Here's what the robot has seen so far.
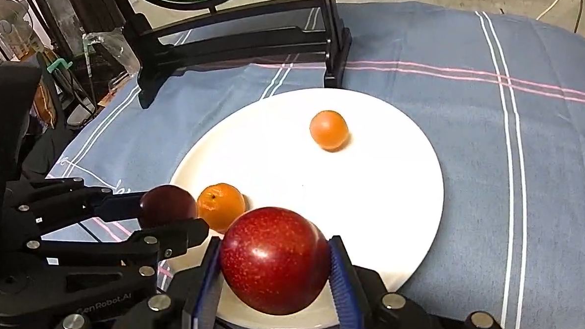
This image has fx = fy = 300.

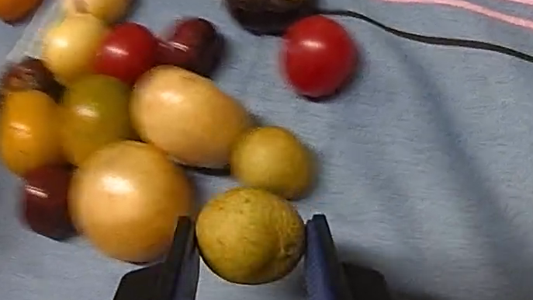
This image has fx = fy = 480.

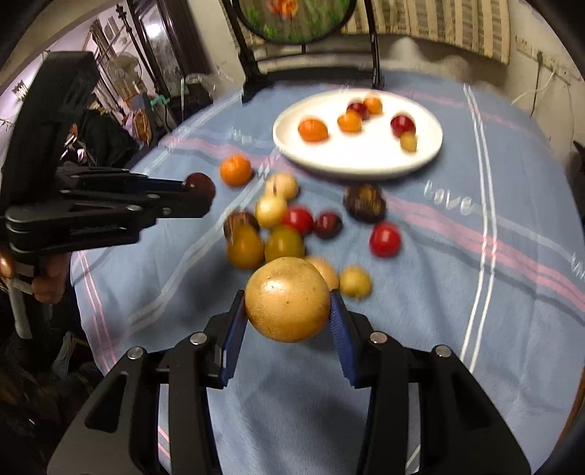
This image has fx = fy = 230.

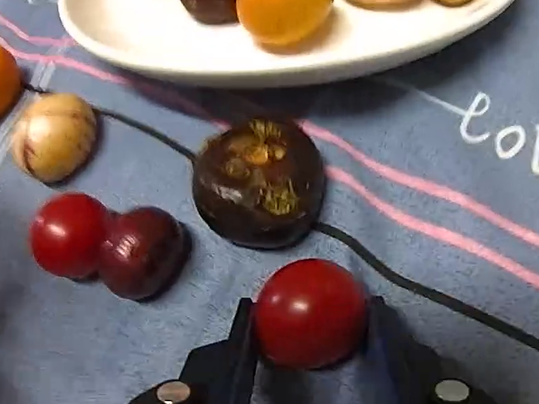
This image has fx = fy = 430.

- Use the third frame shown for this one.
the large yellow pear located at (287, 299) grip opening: 0.04 metres
